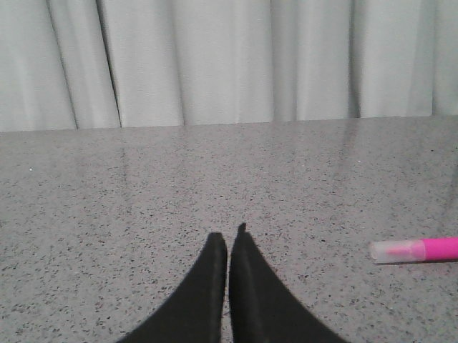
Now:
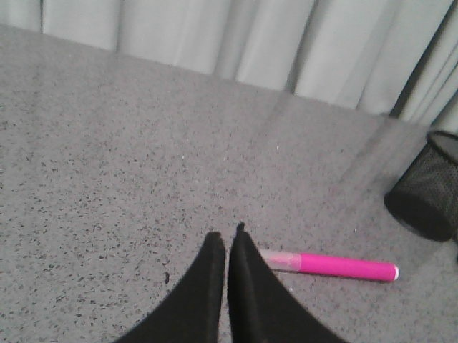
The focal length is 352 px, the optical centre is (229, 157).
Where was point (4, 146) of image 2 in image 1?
[107, 206]
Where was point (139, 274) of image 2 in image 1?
hidden
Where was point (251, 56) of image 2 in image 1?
[306, 95]
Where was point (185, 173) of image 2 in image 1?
[271, 197]
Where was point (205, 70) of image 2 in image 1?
[266, 119]
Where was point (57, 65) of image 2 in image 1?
[138, 144]
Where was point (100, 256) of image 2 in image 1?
hidden
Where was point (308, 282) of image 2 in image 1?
[442, 270]
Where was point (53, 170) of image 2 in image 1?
[150, 215]
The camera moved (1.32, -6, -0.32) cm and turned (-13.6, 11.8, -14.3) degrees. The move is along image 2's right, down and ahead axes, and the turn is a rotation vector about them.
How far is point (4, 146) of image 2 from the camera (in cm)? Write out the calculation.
Match in image 1: (107, 206)
Lens distortion: small
With the camera's turn undone = (107, 206) rotated by (13.6, -11.8, 14.3) degrees = (19, 78)
Disparity in y = 78 - 146 = -68 px
Pixels from centre = 78 - 157 = -79 px
Depth = (focal length * move down - pixels from centre * move ahead) / disparity = (352 * (-6) - (-79) * (-0.32)) / (-68) = (-2112 - 25.28) / (-68) = -2137.28 / (-68) = 31.4 cm
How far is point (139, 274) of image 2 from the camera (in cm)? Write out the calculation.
Match in image 1: hidden, so can't triangulate
Estimated depth ≈ 25.2 cm
